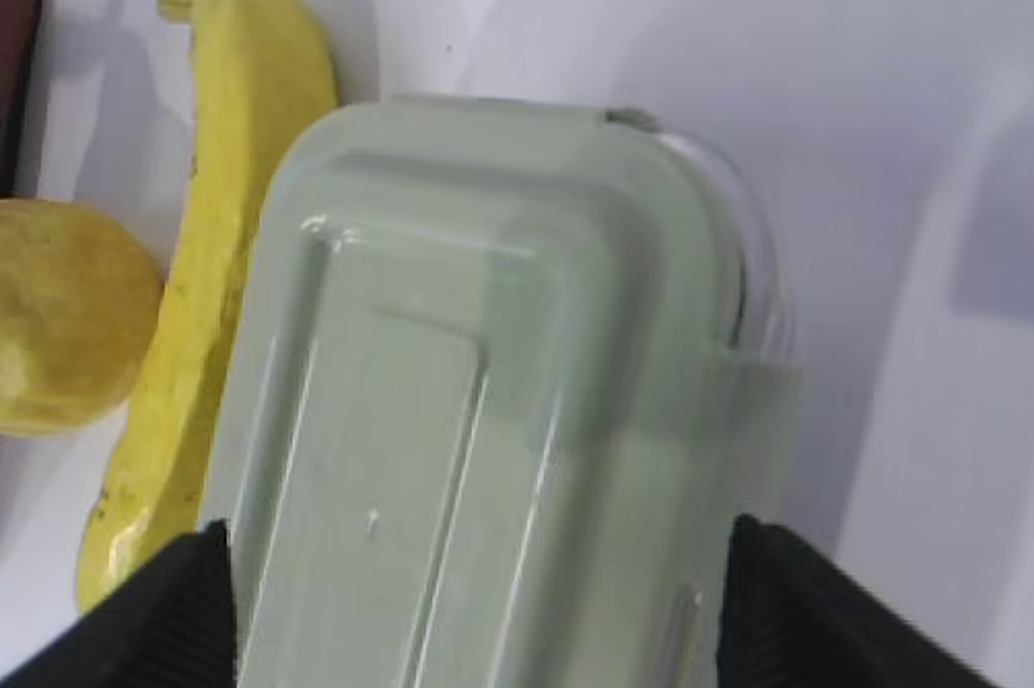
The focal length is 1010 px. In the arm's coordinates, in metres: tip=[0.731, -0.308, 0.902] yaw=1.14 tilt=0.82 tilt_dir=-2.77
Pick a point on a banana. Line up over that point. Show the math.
Banana: pixel (200, 314)
Where the gripper would land: (605, 570)
Error right in the picture ≈ -0.124 m
Error up in the picture ≈ 0.054 m
Picture right, in the arm's axes = (cos(yaw), sin(yaw)) = (cos(1.14), sin(1.14)) = (0.418, 0.909)
Picture up, in the arm's axes = (-sin(yaw), cos(yaw)) = (-0.909, 0.418)
Move = error right * picture right + error up * picture up = -0.124 * (0.418, 0.909) + 0.054 * (-0.909, 0.418) = (-0.101, -0.090) m
Target = tip + move = (0.731, -0.308) + (-0.101, -0.090) = (0.630, -0.398) m
Distance to move = sqrt((-0.101)^2 + (-0.090)^2) = 0.135 m
Already lined up (within 0.02 m)? 0.135 >= 0.02, so no
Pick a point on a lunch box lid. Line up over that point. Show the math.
Lunch box lid: pixel (478, 478)
Where the gripper would land: (605, 570)
Error right in the picture ≈ -0.021 m
Error up in the picture ≈ 0.014 m
Picture right, in the arm's axes = (cos(yaw), sin(yaw)) = (cos(1.14), sin(1.14)) = (0.418, 0.909)
Picture up, in the arm's axes = (-sin(yaw), cos(yaw)) = (-0.909, 0.418)
Move = error right * picture right + error up * picture up = -0.021 * (0.418, 0.909) + 0.014 * (-0.909, 0.418) = (-0.022, -0.013) m
Target = tip + move = (0.731, -0.308) + (-0.022, -0.013) = (0.709, -0.321) m
Distance to move = sqrt((-0.022)^2 + (-0.013)^2) = 0.026 m
Already lined up (within 0.02 m)? 0.026 >= 0.02, so no
